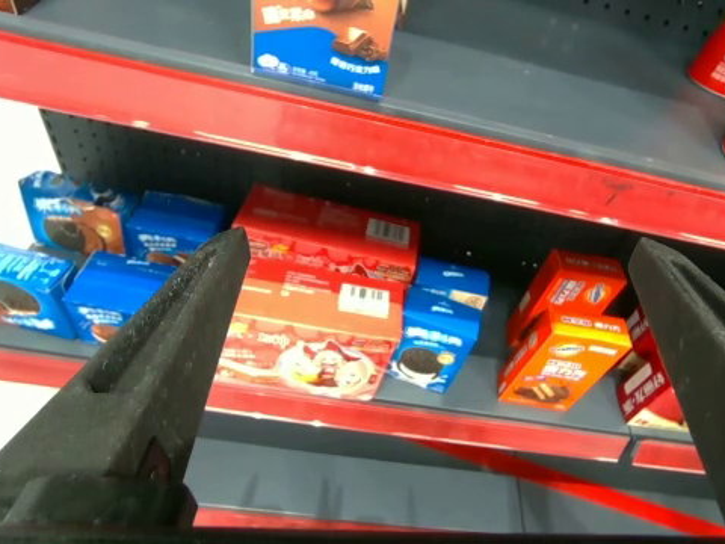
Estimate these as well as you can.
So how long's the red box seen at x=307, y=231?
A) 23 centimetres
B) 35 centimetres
A
